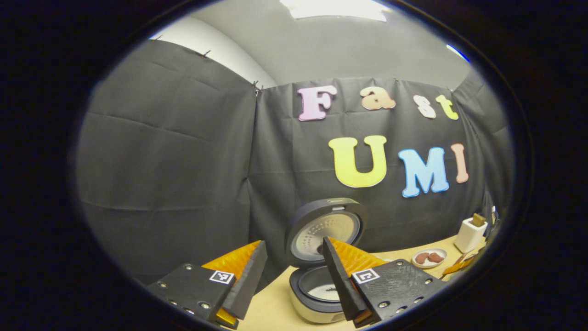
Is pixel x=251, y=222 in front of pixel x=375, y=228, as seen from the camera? No.
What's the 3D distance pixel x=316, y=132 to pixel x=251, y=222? Approximately 85.3 cm.
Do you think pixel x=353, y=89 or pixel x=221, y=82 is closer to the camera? Pixel x=221, y=82.
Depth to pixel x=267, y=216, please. Approximately 92.3 cm.
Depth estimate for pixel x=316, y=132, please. Approximately 98.5 cm.
